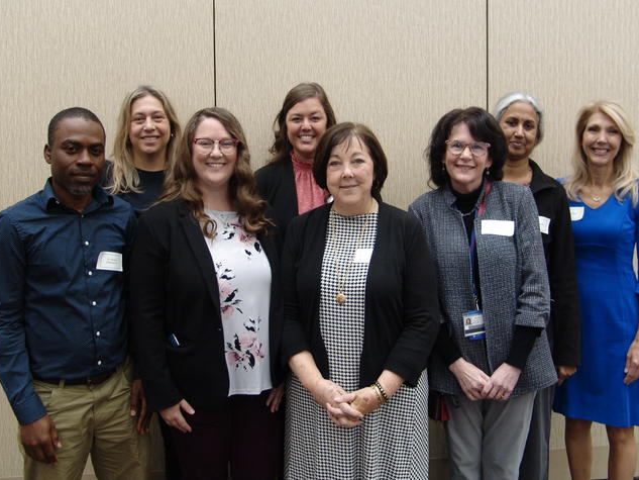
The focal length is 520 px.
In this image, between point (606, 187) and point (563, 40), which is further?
point (563, 40)

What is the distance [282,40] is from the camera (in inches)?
111

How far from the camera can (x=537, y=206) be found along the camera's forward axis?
2.29 m

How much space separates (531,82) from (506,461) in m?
2.07

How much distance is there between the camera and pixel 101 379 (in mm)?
1939

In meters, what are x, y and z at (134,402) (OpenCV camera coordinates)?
(-0.72, 0.63, 2.02)

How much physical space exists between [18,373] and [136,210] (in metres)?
0.76

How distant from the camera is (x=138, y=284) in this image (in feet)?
6.12

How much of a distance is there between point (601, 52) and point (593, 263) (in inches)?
55.0

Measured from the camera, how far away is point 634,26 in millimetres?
3023

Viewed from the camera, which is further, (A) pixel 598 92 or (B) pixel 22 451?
(A) pixel 598 92

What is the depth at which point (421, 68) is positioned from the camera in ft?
9.54

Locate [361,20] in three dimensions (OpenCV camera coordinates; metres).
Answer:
(0.24, -1.21, 2.87)

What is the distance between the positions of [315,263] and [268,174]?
2.46 ft

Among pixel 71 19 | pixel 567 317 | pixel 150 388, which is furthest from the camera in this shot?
pixel 71 19

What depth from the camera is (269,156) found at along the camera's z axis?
290 cm

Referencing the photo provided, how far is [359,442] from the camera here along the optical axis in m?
1.90

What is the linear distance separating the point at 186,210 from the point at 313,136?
0.77 m

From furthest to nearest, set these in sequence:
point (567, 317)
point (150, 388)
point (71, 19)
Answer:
point (71, 19)
point (567, 317)
point (150, 388)

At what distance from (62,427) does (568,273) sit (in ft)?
6.89

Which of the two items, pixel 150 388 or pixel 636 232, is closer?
pixel 150 388

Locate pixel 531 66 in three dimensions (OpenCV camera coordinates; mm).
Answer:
(1218, -997, 2964)

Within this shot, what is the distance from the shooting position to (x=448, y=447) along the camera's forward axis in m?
2.17
